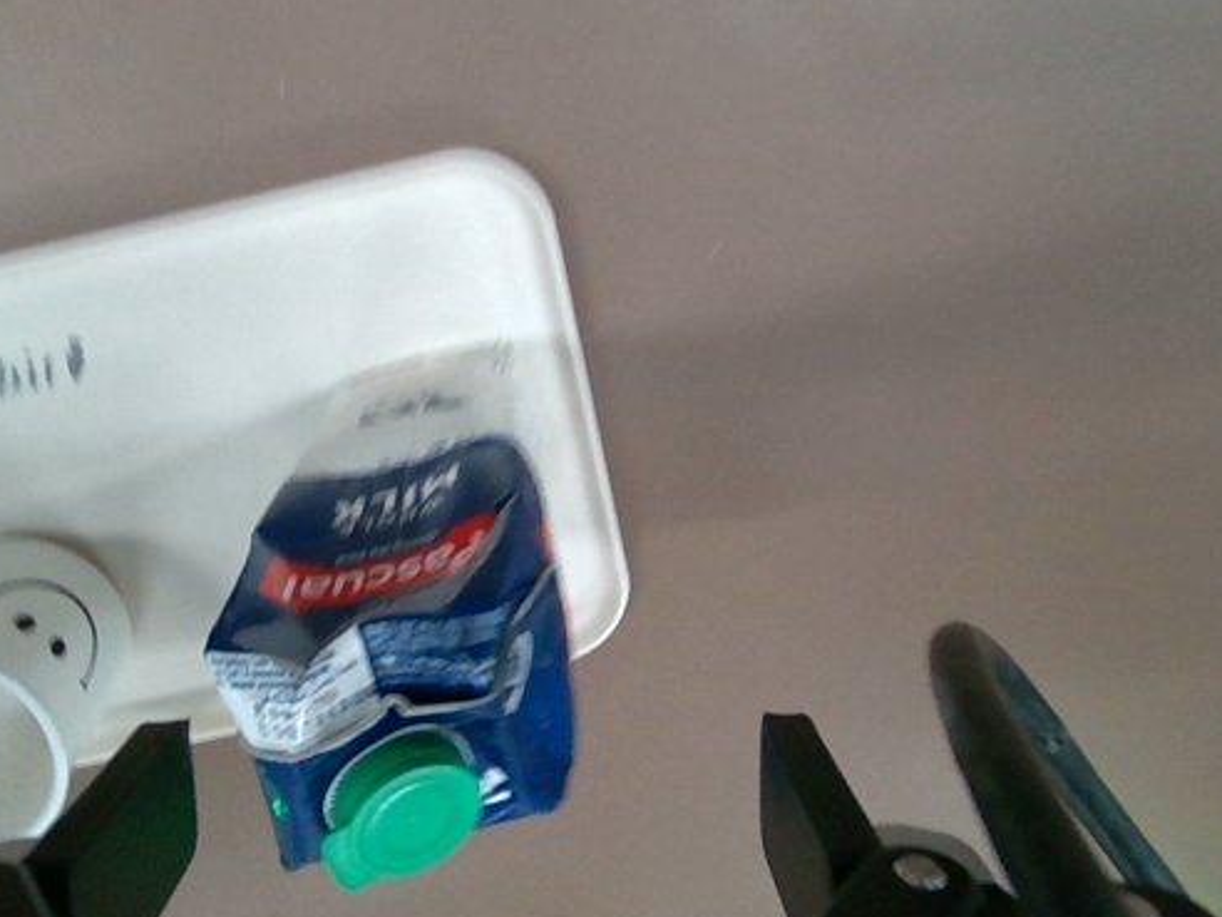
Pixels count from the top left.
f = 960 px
the green cap at (403, 811), width about 3.4 centimetres
